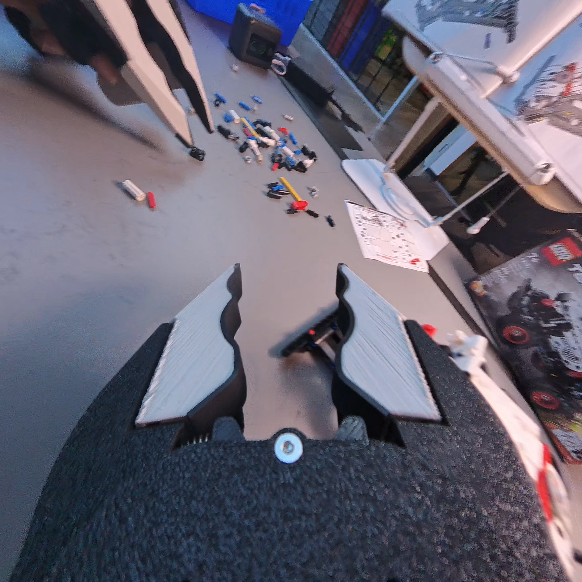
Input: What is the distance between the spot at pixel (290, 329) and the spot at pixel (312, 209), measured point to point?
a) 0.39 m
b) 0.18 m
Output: b
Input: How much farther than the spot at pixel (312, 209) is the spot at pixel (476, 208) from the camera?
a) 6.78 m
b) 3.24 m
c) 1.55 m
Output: c
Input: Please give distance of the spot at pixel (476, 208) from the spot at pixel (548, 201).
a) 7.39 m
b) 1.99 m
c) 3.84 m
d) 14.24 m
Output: b
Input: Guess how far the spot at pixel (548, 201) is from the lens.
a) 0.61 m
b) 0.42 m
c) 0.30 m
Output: c
